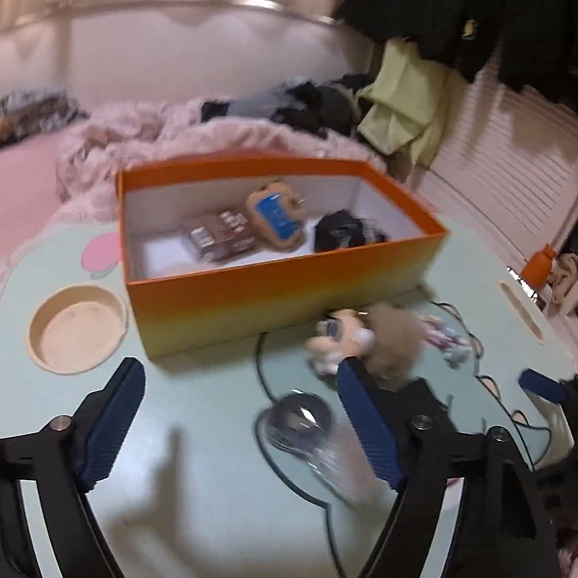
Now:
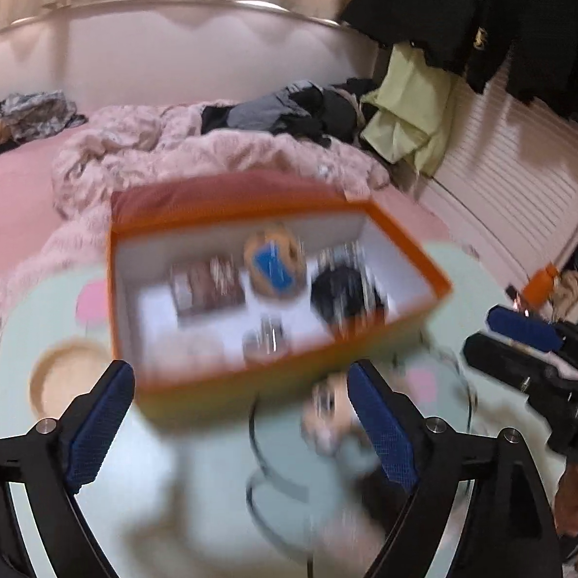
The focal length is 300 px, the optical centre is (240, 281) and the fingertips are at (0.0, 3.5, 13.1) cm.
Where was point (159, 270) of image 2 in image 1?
[167, 220]
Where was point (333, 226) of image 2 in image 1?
[330, 188]
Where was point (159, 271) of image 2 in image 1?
[167, 221]
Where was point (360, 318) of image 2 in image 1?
[361, 249]
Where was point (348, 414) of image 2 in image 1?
[356, 336]
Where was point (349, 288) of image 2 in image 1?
[350, 230]
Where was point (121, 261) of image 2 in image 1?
[131, 209]
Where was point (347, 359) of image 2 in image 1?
[351, 293]
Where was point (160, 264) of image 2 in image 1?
[168, 214]
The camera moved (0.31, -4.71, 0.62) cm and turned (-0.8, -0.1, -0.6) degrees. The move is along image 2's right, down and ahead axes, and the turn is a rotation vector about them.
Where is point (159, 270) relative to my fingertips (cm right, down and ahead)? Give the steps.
Same point in image 1: (167, 220)
Lens distortion: small
Without the rotation = (167, 220) rotated by (0.8, 0.1, 0.6) degrees = (168, 215)
Shift in y = 215 - 270 = -55 px
Pixels from centre = 215 - 281 = -66 px
Depth = (focal length · move down - pixels from centre · move ahead) / shift = (300 · (-4.71) - (-66) · 0.62) / (-55) = (-1413 - (-40.92)) / (-55) = -1372.08 / (-55) = 24.9 cm
Right of the camera ≈ -6.9 cm
Down from the camera ≈ -1.0 cm
Offset = (right, down, depth) - fingertips = (-6.9, -1.0, 24.9) - (0.0, 3.5, 13.1) = (-6.9, -4.5, 11.8) cm
Between the fingers? no
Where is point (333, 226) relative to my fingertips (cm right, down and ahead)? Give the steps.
Same point in image 1: (330, 188)
Lens distortion: too large to triangulate
Depth ≈ 27.4 cm
Right of the camera ≈ 8.8 cm
Down from the camera ≈ -5.2 cm
Offset = (right, down, depth) - fingertips = (8.8, -5.2, 27.4) - (0.0, 3.5, 13.1) = (8.8, -8.7, 14.3) cm
Between the fingers? no
